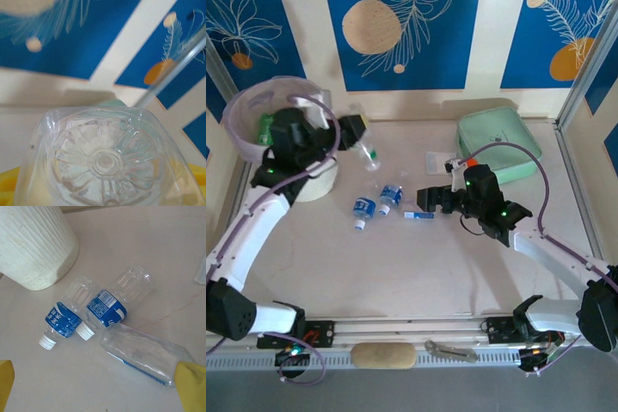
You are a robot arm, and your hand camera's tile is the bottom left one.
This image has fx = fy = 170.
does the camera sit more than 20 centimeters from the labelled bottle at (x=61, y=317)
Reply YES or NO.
YES
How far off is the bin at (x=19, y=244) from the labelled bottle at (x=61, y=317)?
Approx. 18.0 centimeters
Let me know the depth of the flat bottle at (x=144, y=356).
Approx. 23.0 centimeters
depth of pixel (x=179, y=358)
Approx. 21.6 centimeters
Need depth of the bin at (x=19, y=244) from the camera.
Approx. 33.8 centimeters
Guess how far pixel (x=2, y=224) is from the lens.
Approx. 29.7 centimeters
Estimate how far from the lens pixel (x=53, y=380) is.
Approx. 32.4 centimeters
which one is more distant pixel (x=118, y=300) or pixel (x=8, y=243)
Pixel (x=8, y=243)
